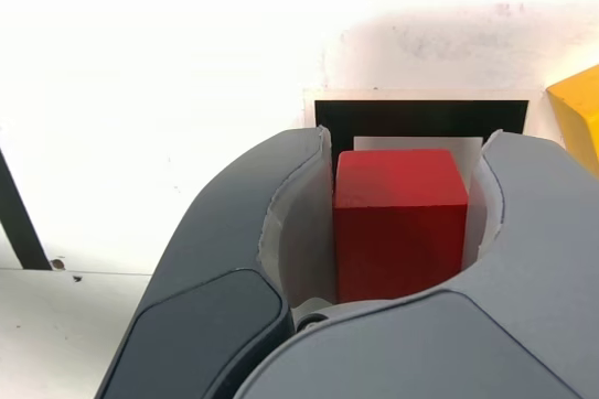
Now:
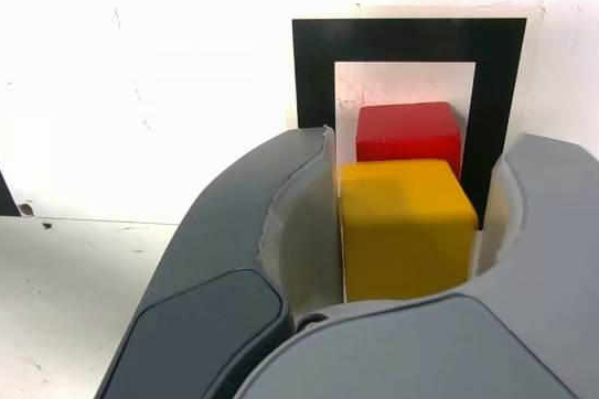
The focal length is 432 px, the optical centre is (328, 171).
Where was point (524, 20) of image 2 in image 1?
[526, 102]
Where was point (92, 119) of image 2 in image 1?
[124, 185]
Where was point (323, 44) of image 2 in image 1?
[343, 121]
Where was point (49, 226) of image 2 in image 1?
[79, 279]
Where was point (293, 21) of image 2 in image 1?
[316, 102]
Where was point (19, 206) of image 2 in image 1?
[51, 261]
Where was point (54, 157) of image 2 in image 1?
[87, 217]
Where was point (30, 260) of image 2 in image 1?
[59, 309]
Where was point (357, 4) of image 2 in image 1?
[375, 88]
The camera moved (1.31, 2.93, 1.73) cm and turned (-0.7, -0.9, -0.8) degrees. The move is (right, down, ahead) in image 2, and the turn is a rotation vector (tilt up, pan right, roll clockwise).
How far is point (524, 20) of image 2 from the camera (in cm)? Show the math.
Same point in image 1: (526, 102)
Lens distortion: small
Corrected for the turn = (526, 102) rotated by (0.7, 0.9, 0.8) degrees = (536, 99)
Parallax in y = 99 - 20 = 79 px
Pixels from centre = 99 - 171 = -72 px
Depth = (focal length · move down - pixels from centre · move ahead) / parallax = (432 · 2.93 - (-72) · 1.73) / 79 = (1265.76 - (-124.56)) / 79 = 1390.32 / 79 = 17.6 cm
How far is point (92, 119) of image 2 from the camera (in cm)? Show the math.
Same point in image 1: (124, 185)
Lens distortion: small
Corrected for the turn = (124, 185) rotated by (0.7, 0.9, 0.8) degrees = (132, 177)
Parallax in y = 177 - 119 = 58 px
Pixels from centre = 177 - 171 = 6 px
Depth = (focal length · move down - pixels from centre · move ahead) / parallax = (432 · 2.93 - 6 · 1.73) / 58 = (1265.76 - 10.38) / 58 = 1255.38 / 58 = 21.6 cm
